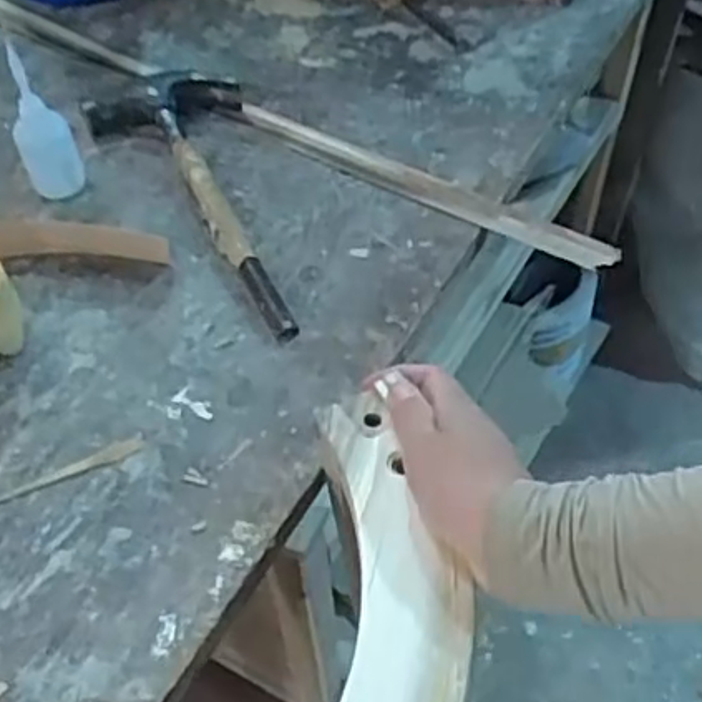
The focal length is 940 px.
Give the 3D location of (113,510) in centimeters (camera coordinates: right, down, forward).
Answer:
(-12.4, 8.4, 49.5)

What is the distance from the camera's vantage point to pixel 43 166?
62.0 cm

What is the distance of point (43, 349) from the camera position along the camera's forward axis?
559mm

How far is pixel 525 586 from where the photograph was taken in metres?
0.377

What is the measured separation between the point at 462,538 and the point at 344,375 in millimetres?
168

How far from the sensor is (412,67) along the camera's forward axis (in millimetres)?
709

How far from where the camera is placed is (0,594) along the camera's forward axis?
0.470 metres

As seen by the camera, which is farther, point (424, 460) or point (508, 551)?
point (424, 460)

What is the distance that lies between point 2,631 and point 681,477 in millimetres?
326

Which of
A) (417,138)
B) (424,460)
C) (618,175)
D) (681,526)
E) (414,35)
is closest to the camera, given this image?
(681,526)

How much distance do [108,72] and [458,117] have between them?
0.850 feet

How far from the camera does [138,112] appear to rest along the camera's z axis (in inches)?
26.30

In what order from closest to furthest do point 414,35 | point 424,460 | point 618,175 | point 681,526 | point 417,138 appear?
point 681,526 < point 424,460 < point 417,138 < point 414,35 < point 618,175

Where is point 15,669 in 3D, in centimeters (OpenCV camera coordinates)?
(-15.9, 15.2, 44.6)

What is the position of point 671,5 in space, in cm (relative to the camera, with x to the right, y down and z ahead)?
(37.6, -40.4, 112.2)

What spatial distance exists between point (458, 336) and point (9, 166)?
49.0 centimetres

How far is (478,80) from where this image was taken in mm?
696

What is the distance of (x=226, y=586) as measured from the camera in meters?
0.464

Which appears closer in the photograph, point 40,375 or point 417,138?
point 40,375

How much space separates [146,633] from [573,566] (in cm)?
21.1

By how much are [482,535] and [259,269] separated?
0.843ft

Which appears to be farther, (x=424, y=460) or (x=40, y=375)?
(x=40, y=375)

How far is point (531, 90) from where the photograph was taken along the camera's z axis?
2.256ft
